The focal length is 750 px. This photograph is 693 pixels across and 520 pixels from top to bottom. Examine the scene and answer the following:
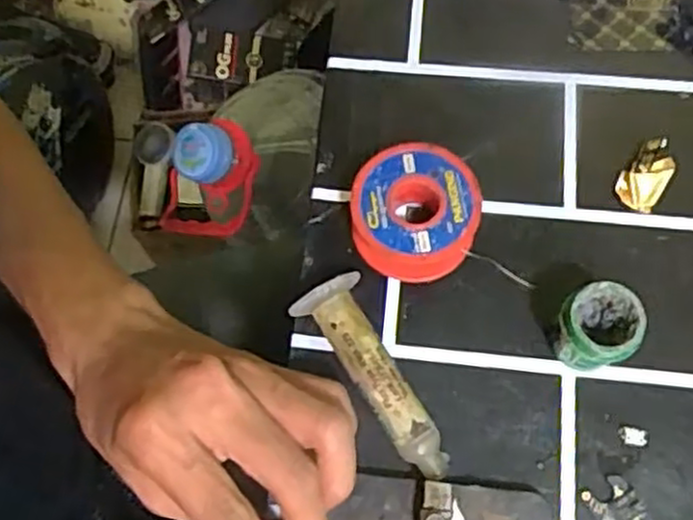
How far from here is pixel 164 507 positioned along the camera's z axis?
11.42 inches

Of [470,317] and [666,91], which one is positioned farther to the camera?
[666,91]

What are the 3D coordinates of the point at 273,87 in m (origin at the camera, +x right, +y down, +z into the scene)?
(-0.083, -0.197, 0.851)

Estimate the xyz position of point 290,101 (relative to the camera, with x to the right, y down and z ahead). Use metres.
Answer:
(-0.063, -0.176, 0.832)

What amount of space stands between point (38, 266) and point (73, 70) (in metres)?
1.00

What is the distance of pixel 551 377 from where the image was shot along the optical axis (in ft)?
1.03

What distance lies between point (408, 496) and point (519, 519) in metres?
0.04

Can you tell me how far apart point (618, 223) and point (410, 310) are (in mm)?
102

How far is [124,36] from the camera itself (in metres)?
1.22

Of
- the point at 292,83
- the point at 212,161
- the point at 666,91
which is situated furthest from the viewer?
the point at 292,83

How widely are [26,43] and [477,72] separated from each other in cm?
108.8

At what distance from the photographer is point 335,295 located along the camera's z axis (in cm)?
30.6

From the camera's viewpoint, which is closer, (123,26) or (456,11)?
(456,11)

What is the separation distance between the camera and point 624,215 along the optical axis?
0.34 m

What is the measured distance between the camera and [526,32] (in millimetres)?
374

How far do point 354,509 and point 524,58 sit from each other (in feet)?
0.74

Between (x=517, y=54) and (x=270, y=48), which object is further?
(x=270, y=48)

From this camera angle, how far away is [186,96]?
1.12m

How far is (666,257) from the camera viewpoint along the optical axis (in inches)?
13.14

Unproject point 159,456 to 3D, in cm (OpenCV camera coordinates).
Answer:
(-6.4, 6.7, 25.4)

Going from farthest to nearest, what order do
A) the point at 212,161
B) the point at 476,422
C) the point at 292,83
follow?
the point at 292,83 > the point at 212,161 > the point at 476,422

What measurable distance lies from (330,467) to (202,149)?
51.6 cm

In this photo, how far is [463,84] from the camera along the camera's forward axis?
364 millimetres
